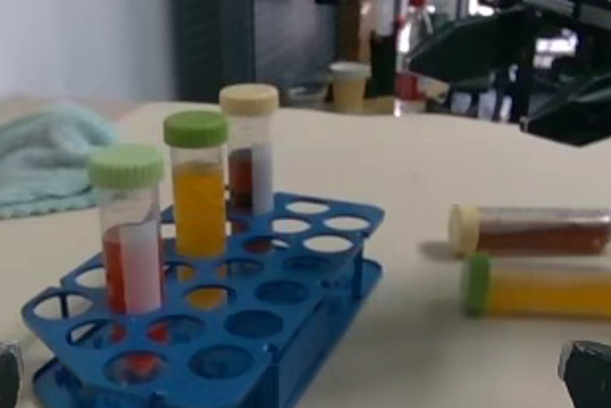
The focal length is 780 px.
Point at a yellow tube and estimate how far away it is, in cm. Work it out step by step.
Position in the image: (493, 288)
Endpoints: (566, 315), (568, 266)
Apparent size = sqrt((568 - 566)**2 + (315 - 266)**2) = 49 px
True size ~ 2.9 cm
Distance = focal length * true size / apparent size = 780 * 2.9 / 49 = 46.2 cm
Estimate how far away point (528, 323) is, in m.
0.435
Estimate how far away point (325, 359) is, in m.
0.405
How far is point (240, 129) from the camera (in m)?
0.457
